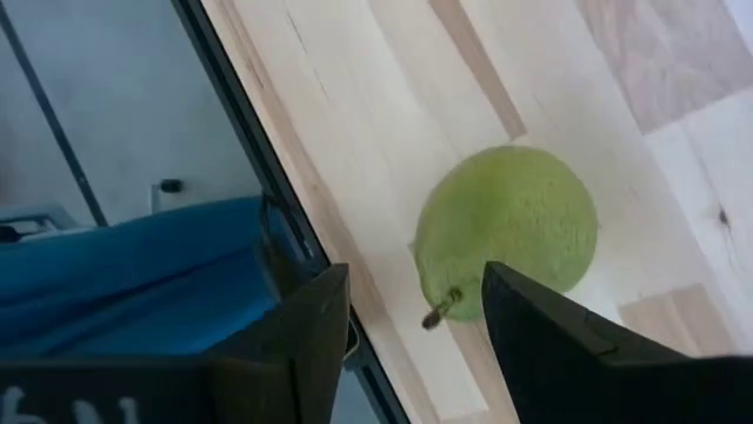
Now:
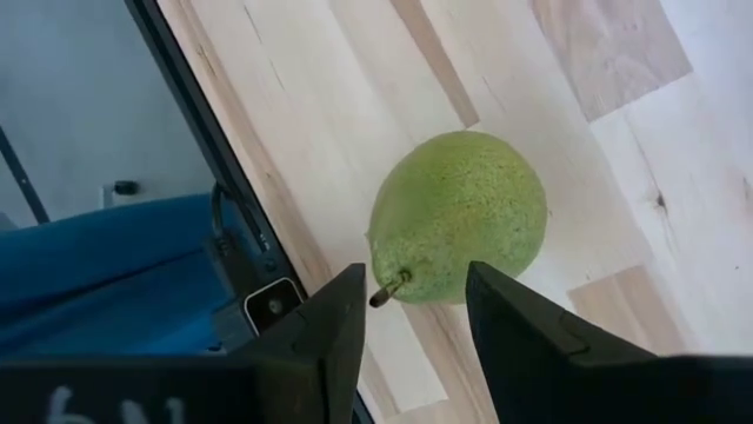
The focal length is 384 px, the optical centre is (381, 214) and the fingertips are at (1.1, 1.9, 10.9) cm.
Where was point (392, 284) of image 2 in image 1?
[444, 305]
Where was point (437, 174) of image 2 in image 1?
[485, 193]
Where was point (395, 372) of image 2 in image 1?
[437, 383]
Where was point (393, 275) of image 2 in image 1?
[443, 294]
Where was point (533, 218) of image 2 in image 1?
[583, 236]
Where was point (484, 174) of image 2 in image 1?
[533, 192]
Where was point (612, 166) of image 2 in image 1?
[669, 180]
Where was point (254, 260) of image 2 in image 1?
[299, 266]
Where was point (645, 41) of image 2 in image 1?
[709, 50]
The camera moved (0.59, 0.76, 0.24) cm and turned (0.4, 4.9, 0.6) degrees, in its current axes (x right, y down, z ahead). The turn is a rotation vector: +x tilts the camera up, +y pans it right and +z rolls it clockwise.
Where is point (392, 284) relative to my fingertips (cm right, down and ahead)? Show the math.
Same point in image 1: (444, 305)
Lens distortion: small
Without the rotation = (444, 305) rotated by (-0.4, -4.9, -0.6) degrees = (412, 306)
Parallax in y = 306 - 284 = 22 px
Pixels from centre = 306 - 214 = 92 px
Depth = (focal length * move down - pixels from centre * move ahead) / parallax = (384 * 0.76 - 92 * 0.24) / 22 = (291.84 - 22.08) / 22 = 269.76 / 22 = 12.3 cm
Right of the camera = (x - centre x) * depth / focal length = (392 - 381) * 12.3 / 384 = 0.4 cm
Down from the camera = (y - centre y) * depth / focal length = (284 - 214) * 12.3 / 384 = 2.2 cm
From the fingertips = (right, down, depth) - fingertips = (0.4, 2.2, 12.3) - (1.1, 1.9, 10.9) = (-0.7, 0.3, 1.4) cm
Between the fingers? maybe
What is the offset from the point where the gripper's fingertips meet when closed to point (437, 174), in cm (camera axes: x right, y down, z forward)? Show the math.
Same point in image 1: (485, 193)
Lens distortion: small
Without the rotation = (485, 193) rotated by (-0.4, -4.9, -0.6) degrees = (450, 195)
Parallax in y = 195 - 174 = 21 px
Pixels from centre = 195 - 214 = -19 px
Depth = (focal length * move down - pixels from centre * move ahead) / parallax = (384 * 0.76 - (-19) * 0.24) / 21 = (291.84 - (-4.56)) / 21 = 296.4 / 21 = 14.1 cm
Right of the camera = (x - centre x) * depth / focal length = (437 - 381) * 14.1 / 384 = 2.1 cm
Down from the camera = (y - centre y) * depth / focal length = (174 - 214) * 14.1 / 384 = -1.5 cm
From the fingertips = (right, down, depth) - fingertips = (2.1, -1.5, 14.1) - (1.1, 1.9, 10.9) = (1.0, -3.4, 3.2) cm
Between the fingers? no
